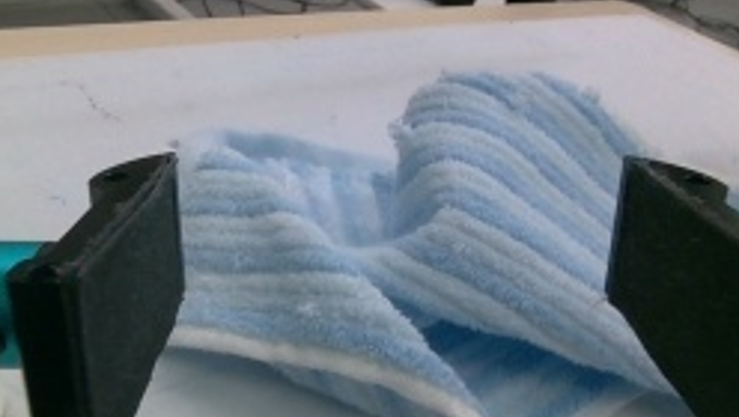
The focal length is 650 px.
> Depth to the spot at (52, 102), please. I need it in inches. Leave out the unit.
11.0
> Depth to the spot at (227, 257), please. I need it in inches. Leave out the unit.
7.5
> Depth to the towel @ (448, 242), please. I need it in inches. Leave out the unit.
7.6
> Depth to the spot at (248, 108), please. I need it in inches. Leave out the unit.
12.3
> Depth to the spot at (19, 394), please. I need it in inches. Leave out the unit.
6.6
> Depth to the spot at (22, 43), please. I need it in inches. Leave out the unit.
12.4
